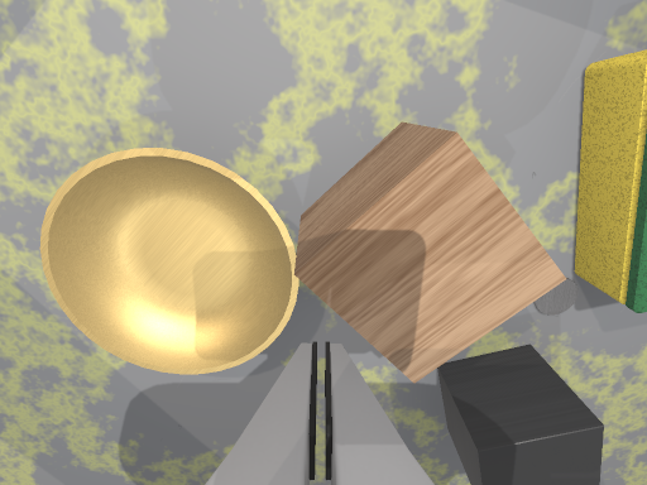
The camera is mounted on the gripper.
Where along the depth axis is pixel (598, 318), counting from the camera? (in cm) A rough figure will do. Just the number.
19

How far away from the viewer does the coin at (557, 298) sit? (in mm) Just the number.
183

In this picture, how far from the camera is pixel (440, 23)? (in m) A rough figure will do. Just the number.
0.14

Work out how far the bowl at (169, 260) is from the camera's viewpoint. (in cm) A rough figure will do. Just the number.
17

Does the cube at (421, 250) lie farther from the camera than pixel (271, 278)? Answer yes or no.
No.

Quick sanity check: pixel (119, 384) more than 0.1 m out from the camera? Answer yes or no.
Yes.

